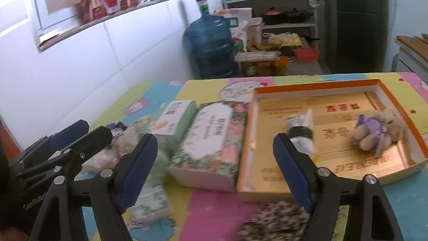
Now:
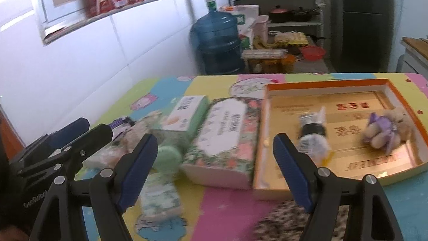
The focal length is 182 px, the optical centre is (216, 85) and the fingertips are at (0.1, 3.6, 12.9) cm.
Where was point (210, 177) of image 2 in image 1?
[195, 180]
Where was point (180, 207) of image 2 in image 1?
[168, 208]
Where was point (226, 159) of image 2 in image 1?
[210, 162]
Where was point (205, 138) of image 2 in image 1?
[191, 142]
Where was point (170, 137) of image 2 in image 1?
[159, 141]
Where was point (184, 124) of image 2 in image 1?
[171, 128]
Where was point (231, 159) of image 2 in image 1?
[215, 162]
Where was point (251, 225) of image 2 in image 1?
[235, 227]
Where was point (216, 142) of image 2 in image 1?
[201, 146]
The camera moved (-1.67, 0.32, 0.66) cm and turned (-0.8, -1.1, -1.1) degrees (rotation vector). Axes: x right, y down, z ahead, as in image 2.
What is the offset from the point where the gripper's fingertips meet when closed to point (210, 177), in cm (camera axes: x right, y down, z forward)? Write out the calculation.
Same point in image 1: (195, 180)
Lens distortion: too large to triangulate
Estimated depth ≈ 20.5 cm
Right of the camera ≈ -0.8 cm
Down from the camera ≈ 11.5 cm
From the fingertips = (right, down, depth) - fingertips = (-0.8, 11.5, 20.5) - (0.1, 3.6, 12.9) = (-0.9, 7.9, 7.6) cm
If I closed now, would that point be between the fingertips? no
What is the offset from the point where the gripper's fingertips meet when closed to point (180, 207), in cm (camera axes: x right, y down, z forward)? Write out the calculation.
Same point in image 1: (168, 208)
Lens distortion: too large to triangulate
Estimated depth ≈ 18.5 cm
Right of the camera ≈ -4.4 cm
Down from the camera ≈ 15.2 cm
From the fingertips = (right, down, depth) - fingertips = (-4.4, 15.2, 18.5) - (0.1, 3.6, 12.9) = (-4.5, 11.6, 5.6) cm
If I closed now, would that point be between the fingertips? no
